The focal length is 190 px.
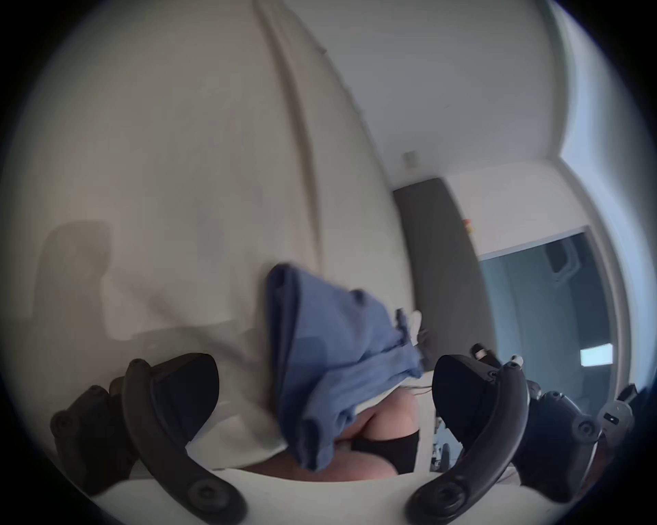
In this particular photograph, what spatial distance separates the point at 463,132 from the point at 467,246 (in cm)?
88.5

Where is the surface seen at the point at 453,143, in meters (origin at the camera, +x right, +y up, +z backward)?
(0.976, 0.940, -1.117)

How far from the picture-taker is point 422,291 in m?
1.144

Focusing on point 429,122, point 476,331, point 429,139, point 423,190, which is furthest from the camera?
point 423,190

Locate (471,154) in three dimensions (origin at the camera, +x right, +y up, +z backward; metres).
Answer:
(1.172, 0.897, -1.151)

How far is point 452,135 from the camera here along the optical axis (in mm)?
1060

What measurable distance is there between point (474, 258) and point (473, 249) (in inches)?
2.75

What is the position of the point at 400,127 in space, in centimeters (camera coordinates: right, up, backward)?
(52.0, 98.8, -112.7)

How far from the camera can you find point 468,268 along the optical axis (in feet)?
3.351

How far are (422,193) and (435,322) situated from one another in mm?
1055

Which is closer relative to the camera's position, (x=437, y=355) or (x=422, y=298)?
(x=437, y=355)

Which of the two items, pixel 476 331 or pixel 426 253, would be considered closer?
pixel 476 331

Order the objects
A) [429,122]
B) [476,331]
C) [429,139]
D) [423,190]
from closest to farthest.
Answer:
[476,331] < [429,122] < [429,139] < [423,190]

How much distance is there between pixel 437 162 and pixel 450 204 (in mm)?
387

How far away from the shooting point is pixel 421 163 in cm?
136.1

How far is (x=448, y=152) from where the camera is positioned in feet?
3.967

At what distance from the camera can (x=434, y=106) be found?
90.7cm

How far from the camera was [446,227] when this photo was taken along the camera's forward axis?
1.226 m

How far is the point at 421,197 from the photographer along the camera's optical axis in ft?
4.769

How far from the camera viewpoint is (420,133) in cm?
112.7

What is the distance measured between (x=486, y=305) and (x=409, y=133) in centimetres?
128.1

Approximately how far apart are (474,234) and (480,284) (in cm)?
40.0

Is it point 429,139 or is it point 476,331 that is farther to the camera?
point 429,139
